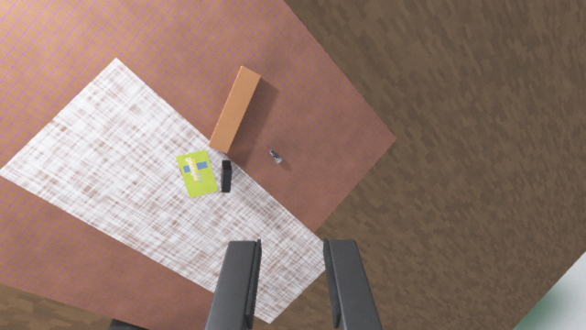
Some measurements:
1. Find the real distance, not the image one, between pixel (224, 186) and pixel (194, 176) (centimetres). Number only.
7.9
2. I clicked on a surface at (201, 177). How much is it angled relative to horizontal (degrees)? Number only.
0
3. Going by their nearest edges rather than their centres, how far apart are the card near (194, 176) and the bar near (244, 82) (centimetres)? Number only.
1.3
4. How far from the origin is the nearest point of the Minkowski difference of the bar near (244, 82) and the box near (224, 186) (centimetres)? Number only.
1.8
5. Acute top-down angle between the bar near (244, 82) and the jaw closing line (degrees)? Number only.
63
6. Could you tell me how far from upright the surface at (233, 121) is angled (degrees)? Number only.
90
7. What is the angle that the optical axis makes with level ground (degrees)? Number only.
65
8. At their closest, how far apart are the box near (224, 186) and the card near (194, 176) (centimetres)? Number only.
0.9
